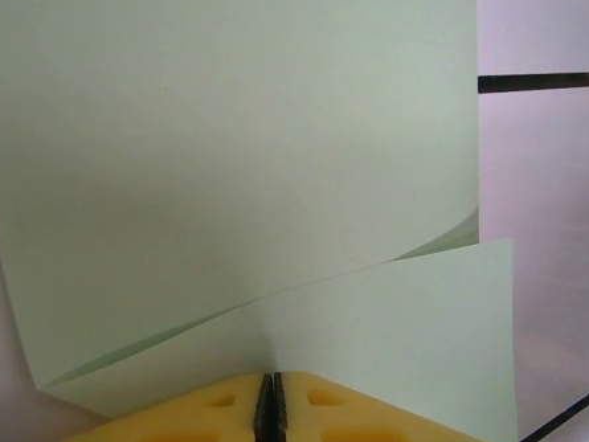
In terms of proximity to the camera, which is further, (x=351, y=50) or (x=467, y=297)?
(x=467, y=297)

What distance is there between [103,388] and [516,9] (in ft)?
0.396

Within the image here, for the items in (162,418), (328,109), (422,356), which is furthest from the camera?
(422,356)

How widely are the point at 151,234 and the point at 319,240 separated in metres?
0.033

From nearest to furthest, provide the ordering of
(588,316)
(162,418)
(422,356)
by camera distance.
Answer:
(162,418) < (422,356) < (588,316)

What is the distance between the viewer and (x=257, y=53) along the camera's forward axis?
0.085m

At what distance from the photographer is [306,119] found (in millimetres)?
93

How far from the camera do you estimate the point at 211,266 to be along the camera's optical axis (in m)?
0.085

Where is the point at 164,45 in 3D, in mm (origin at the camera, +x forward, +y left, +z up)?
(76, 19, 26)

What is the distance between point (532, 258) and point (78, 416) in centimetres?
11.8

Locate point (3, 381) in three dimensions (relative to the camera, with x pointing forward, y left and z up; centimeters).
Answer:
(6.9, 3.9, -2.2)

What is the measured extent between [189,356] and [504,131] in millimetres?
91

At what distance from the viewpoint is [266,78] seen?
87mm

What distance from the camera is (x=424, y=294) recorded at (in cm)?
11.7

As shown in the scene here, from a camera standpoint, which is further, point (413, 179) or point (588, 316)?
point (588, 316)

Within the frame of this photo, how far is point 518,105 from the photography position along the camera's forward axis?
0.428ft

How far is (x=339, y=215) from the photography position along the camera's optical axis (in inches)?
3.96

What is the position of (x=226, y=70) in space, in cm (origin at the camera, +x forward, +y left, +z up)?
(8.3, 1.1, 2.4)

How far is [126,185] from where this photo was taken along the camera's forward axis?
75 millimetres

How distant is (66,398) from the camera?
2.92 inches

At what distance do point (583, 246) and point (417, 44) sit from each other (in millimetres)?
90

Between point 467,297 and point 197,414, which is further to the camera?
point 467,297

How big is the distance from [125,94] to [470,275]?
90 millimetres
